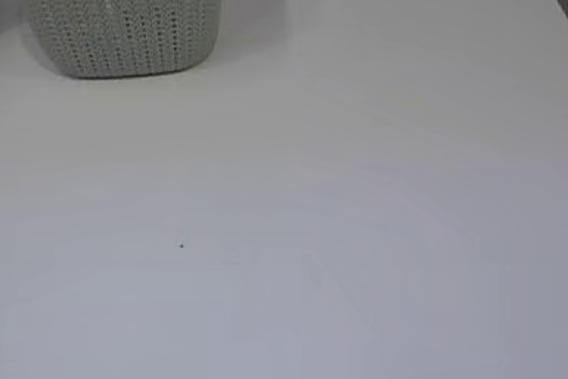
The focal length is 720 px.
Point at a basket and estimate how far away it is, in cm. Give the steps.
Location: (106, 19)
Opposite edges: (30, 21), (217, 21)
Size in pixels = 217 - 30 = 187 px
True size ≈ 13.2 cm
Distance from the camera = focal length * true size / size in pixels = 720 * 13.2 / 187 = 50.8 cm
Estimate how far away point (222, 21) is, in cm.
58.1
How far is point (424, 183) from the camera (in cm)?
45.6
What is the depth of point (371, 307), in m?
0.400
